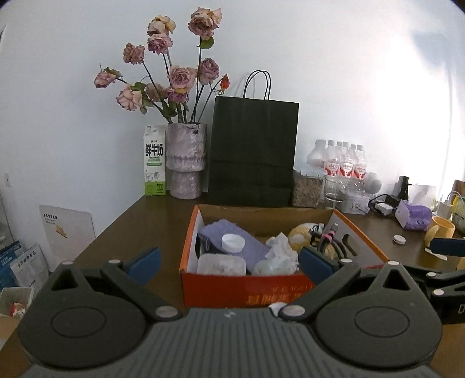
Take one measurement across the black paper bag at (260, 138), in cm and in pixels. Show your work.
Real span ≈ 24.8 cm
Edge pixels: (211, 135), (295, 141)
Span in the image = √((295 − 211)² + (141 − 135)²) = 84 px
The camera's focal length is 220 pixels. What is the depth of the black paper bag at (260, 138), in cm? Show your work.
Depth = focal length × real span ÷ span in the image = 220 × 24.8 ÷ 84 = 65.0 cm
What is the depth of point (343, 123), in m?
0.688
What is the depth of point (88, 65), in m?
0.646
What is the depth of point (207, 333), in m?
0.049
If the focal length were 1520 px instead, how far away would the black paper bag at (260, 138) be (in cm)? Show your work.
Depth = focal length × real span ÷ span in the image = 1520 × 24.8 ÷ 84 = 448.8 cm
